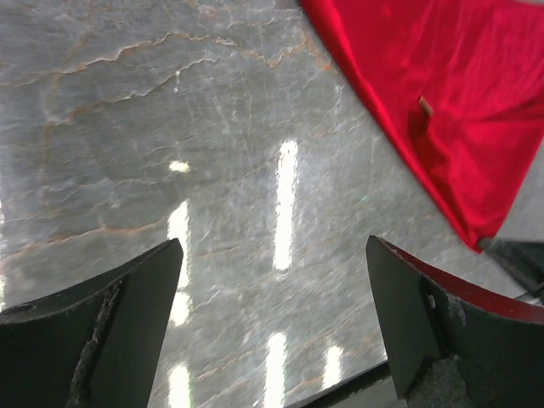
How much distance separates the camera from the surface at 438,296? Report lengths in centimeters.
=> 8.4cm
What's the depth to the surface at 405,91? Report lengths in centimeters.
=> 30.2cm
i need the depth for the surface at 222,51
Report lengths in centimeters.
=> 20.6cm
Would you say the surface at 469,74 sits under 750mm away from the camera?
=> yes
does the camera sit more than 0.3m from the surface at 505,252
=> yes
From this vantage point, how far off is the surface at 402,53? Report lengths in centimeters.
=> 28.9cm
